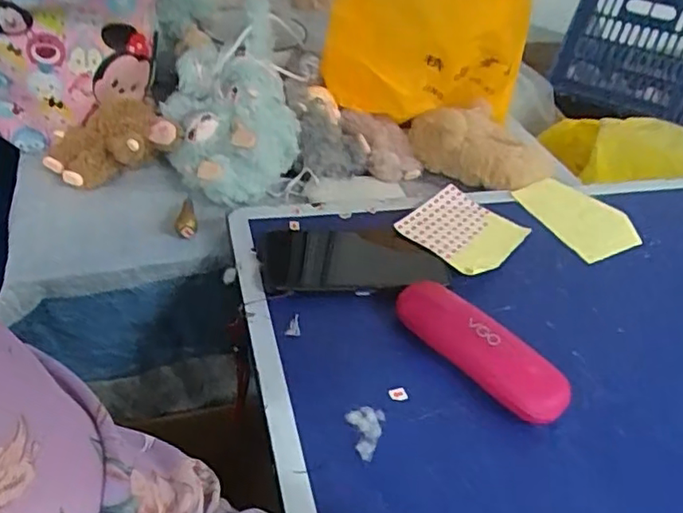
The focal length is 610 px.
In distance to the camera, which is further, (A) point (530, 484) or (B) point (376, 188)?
(B) point (376, 188)

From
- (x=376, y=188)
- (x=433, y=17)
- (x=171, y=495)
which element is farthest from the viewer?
(x=376, y=188)

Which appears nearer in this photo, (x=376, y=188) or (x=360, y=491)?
(x=360, y=491)

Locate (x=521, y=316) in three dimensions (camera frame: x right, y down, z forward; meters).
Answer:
(0.157, 0.053, 0.533)

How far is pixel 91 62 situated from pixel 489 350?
0.49m

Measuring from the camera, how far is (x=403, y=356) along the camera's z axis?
1.574ft

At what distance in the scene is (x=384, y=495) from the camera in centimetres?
39.5

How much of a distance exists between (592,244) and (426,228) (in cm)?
17.7

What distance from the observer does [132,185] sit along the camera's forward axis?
649mm

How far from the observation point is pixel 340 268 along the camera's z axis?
1.764 feet

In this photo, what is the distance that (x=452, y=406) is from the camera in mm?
456

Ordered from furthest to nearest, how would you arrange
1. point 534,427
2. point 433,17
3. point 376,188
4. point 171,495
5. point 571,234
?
point 376,188 → point 571,234 → point 433,17 → point 534,427 → point 171,495

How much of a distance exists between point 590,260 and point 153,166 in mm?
471

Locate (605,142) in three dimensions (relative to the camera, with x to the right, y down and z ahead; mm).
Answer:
(437, -188, 1007)

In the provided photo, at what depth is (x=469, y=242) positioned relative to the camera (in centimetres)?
58.9

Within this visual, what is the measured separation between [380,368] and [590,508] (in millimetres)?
169

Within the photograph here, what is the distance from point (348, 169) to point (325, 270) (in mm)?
191

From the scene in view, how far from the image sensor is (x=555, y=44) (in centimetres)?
167.8

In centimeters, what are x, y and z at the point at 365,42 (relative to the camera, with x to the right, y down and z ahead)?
(2.8, -25.0, 71.2)

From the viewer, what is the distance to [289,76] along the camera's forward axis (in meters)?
0.68

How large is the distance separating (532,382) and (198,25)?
57.2cm

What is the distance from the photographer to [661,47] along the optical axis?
4.775 ft

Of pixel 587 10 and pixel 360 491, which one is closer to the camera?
pixel 360 491
